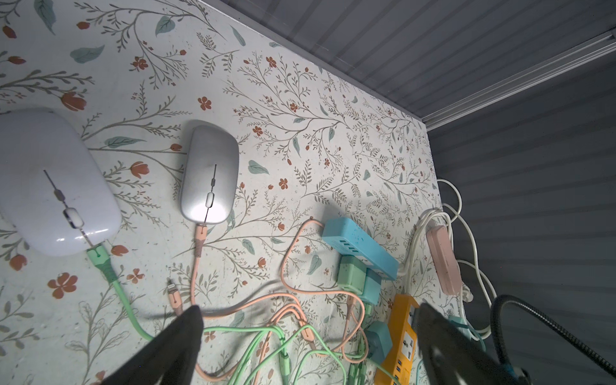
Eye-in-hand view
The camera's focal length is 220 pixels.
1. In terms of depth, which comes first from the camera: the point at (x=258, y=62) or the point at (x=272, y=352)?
The point at (x=272, y=352)
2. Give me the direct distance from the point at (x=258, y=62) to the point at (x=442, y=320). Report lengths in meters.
0.375 m
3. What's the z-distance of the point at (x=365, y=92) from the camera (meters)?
0.540 m
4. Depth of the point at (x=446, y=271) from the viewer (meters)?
0.561 m
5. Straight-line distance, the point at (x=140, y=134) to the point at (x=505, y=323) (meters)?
0.920 m
